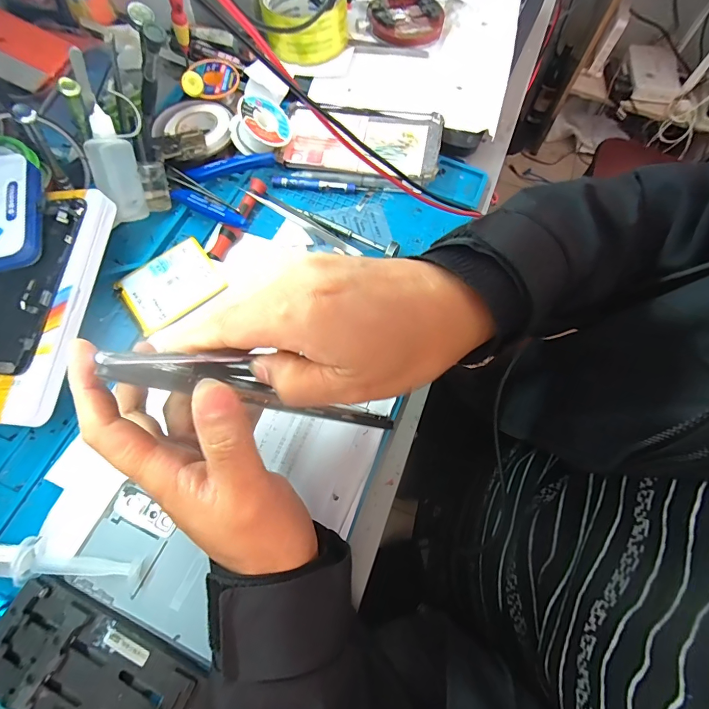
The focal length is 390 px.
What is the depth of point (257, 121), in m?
0.369
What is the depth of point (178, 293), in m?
0.337
